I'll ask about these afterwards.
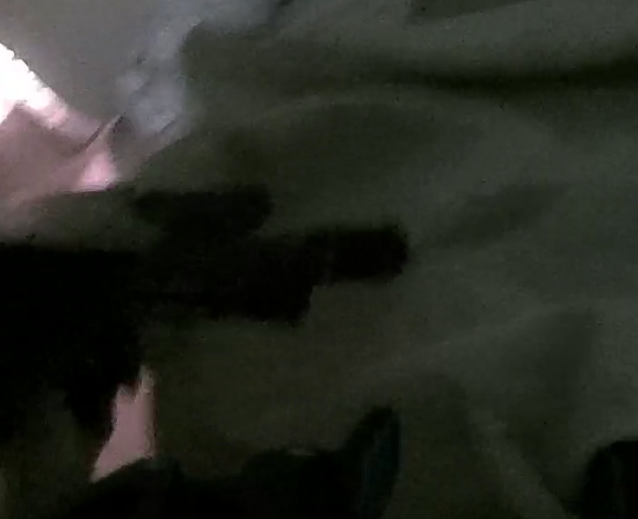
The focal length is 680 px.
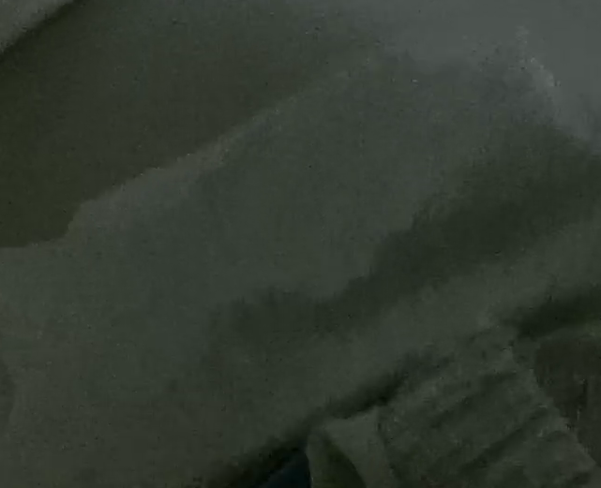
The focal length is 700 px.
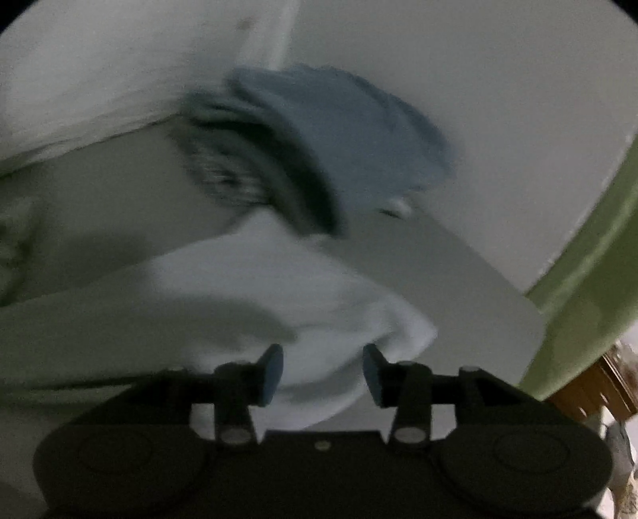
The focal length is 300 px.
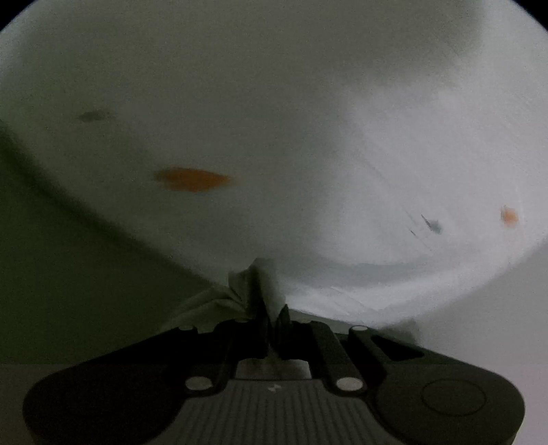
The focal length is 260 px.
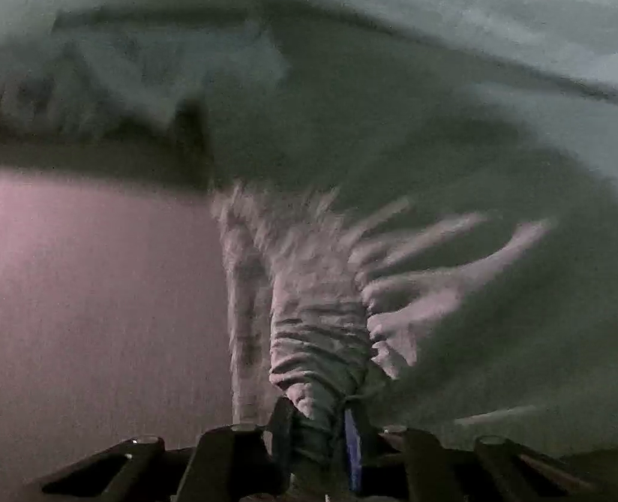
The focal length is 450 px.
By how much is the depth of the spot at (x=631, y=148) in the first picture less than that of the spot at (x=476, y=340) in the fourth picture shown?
41.2 cm
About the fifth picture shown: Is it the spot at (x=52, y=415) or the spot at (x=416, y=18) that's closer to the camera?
The spot at (x=52, y=415)
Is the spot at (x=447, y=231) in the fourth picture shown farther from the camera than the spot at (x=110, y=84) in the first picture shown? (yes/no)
No
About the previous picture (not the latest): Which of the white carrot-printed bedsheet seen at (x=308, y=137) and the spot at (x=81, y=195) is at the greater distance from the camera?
The spot at (x=81, y=195)
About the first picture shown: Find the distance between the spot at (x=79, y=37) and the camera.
68.0 cm
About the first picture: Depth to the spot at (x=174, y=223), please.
23.3 cm
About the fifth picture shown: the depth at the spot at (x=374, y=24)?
59.3 cm
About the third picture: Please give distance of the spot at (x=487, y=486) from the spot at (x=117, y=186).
39.6 cm
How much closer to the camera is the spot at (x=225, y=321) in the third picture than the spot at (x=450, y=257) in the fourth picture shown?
17.8 cm
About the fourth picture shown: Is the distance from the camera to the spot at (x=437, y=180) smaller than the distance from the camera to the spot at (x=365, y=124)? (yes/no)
No
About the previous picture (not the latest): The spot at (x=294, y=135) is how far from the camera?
21.6 cm
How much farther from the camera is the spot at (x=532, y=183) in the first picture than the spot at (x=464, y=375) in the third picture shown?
11.3 cm
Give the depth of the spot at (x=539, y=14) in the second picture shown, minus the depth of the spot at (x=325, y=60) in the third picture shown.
-14.7 cm
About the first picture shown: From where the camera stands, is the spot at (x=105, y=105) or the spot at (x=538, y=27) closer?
The spot at (x=538, y=27)
